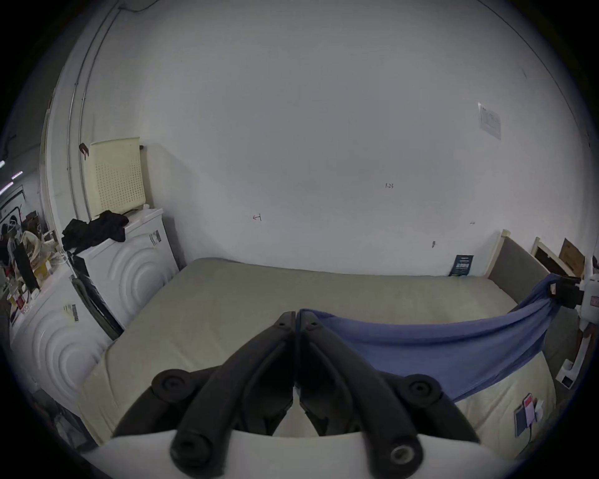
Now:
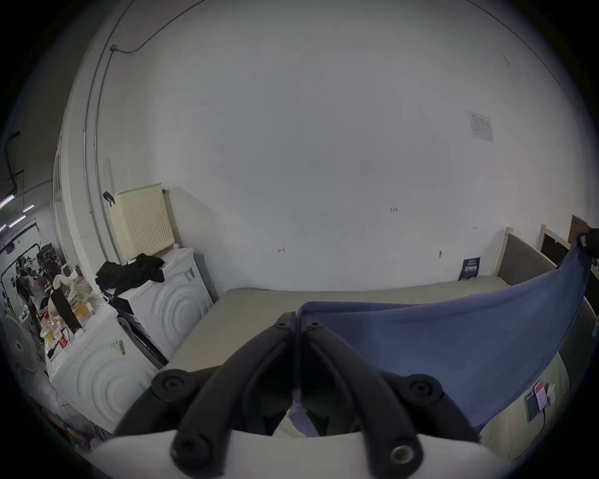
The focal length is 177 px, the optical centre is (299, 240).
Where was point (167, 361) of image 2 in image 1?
[122, 331]
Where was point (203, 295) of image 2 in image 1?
[168, 262]
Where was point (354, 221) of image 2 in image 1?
[343, 192]
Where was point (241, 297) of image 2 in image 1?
[208, 268]
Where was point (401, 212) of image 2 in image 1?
[396, 191]
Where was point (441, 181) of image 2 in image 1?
[444, 165]
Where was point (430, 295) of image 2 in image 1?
[418, 288]
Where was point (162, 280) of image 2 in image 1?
[123, 239]
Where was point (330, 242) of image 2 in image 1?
[312, 213]
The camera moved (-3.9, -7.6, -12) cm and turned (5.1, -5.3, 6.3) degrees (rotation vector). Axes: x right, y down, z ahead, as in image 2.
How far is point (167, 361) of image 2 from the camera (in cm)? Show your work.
Same point in image 1: (122, 331)
Lens distortion: too large to triangulate
Depth by eye ≈ 67.0 cm
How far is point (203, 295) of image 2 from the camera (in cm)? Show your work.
Same point in image 1: (168, 262)
Lens distortion: too large to triangulate
Depth by eye ≈ 109.8 cm
